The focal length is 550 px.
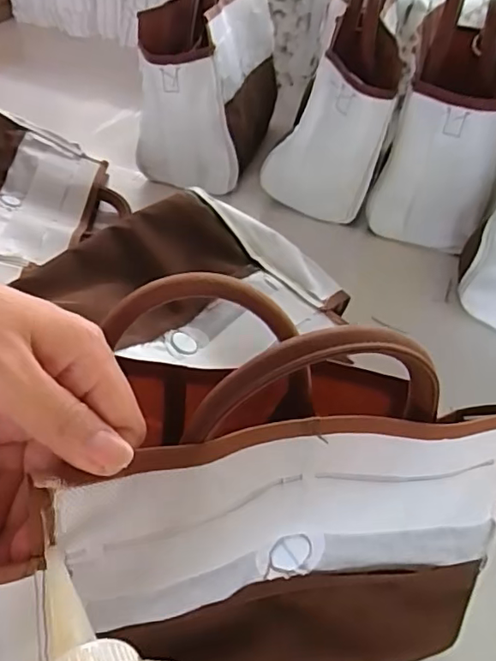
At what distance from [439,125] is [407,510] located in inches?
15.35

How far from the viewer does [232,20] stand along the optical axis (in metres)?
0.64

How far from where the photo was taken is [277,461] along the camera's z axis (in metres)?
0.24

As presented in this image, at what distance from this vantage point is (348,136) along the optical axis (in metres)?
0.57

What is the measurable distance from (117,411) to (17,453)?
0.177 ft

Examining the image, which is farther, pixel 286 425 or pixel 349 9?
pixel 349 9

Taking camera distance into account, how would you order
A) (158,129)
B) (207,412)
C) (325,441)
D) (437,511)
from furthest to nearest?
(158,129) > (437,511) > (325,441) > (207,412)

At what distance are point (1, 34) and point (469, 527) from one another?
1166mm

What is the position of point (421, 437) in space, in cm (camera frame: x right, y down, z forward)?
(7.5, 4.6, 24.4)

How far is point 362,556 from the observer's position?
0.29m

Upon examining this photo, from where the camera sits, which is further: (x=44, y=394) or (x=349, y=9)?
(x=349, y=9)

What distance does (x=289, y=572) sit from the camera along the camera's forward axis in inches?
11.04

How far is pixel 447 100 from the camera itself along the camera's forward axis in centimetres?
52.2

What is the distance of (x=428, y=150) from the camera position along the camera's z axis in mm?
544

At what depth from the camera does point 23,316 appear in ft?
0.66

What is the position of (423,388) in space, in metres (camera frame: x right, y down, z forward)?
(0.073, 0.024, 0.235)

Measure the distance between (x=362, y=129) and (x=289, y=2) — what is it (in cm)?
37.3

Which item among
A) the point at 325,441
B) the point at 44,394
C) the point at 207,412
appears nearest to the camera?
the point at 44,394

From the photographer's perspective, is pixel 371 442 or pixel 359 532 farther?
pixel 359 532

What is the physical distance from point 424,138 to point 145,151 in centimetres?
32.7

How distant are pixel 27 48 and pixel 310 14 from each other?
55.3 cm

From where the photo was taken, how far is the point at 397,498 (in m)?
0.27

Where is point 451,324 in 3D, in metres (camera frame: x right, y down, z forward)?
(0.197, -0.007, 0.543)
